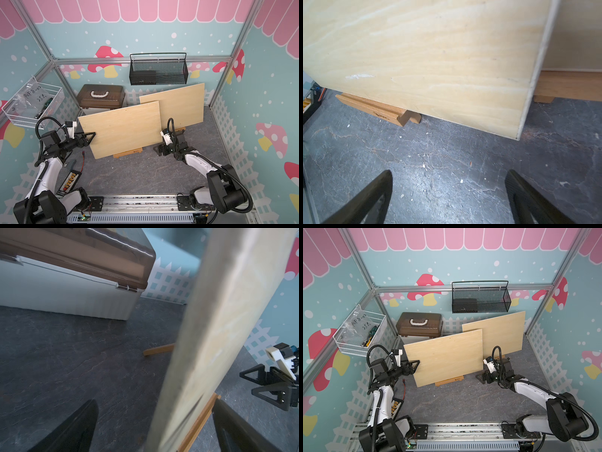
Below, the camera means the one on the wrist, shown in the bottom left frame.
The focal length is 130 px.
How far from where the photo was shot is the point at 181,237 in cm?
44.9

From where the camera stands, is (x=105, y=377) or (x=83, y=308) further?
(x=83, y=308)

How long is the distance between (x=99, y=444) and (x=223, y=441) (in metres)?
0.222

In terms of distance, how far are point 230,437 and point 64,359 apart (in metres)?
0.304

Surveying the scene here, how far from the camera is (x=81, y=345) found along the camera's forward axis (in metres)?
0.308

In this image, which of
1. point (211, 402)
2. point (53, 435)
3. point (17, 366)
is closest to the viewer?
point (53, 435)

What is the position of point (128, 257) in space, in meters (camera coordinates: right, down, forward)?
(-0.044, -0.164, 0.263)

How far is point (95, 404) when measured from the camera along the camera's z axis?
0.097 metres

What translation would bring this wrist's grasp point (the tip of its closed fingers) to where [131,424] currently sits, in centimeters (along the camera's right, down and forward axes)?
(-3.9, 11.3, 16.6)

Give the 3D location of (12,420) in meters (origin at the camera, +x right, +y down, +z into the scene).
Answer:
(-0.204, 0.113, 0.199)

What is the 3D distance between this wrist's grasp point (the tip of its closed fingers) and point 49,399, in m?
0.228

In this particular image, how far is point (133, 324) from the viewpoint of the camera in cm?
42.6

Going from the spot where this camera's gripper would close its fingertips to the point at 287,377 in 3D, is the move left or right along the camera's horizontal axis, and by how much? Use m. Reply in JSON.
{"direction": "right", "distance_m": 0.372}

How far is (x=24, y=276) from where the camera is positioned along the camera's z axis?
23.5 cm

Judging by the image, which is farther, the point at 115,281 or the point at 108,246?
the point at 115,281

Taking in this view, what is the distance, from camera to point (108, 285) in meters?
0.284

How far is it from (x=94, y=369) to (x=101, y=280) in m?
0.184

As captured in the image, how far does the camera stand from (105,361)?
312 mm

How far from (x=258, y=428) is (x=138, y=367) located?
0.442m

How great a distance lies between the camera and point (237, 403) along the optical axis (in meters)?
0.431

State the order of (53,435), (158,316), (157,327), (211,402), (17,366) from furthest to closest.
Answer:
(158,316) → (157,327) → (211,402) → (17,366) → (53,435)

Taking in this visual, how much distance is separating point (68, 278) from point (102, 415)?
261mm

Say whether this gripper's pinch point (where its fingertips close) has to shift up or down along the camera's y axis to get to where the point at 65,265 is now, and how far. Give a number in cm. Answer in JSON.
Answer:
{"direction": "up", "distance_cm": 17.8}

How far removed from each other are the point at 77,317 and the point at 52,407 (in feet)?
0.683

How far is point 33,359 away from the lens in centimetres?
25.2

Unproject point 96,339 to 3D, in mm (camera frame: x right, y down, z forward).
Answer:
(-138, -1, 334)

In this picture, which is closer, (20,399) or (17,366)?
(20,399)
